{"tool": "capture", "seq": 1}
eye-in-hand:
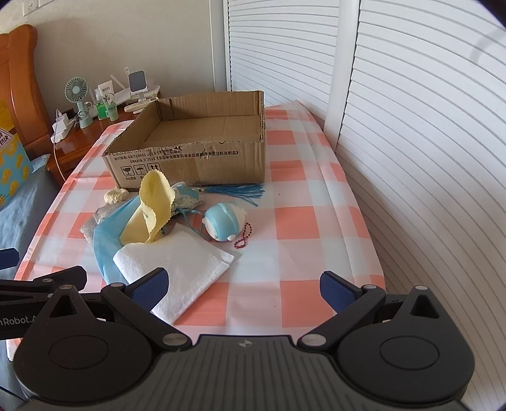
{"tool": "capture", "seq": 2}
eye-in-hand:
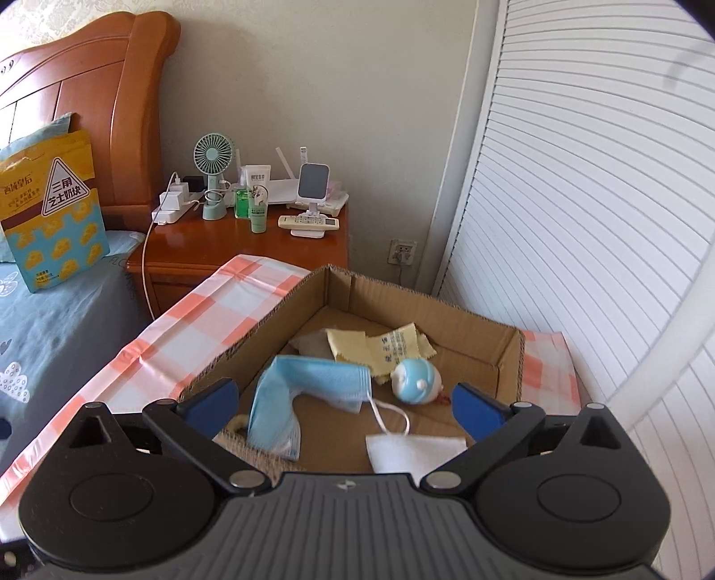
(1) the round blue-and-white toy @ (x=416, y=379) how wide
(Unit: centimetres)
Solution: 4.8 cm
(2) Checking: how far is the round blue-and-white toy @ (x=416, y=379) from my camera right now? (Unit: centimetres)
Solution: 29.9 cm
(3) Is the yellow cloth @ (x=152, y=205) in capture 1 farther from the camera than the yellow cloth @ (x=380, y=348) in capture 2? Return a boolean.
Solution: False
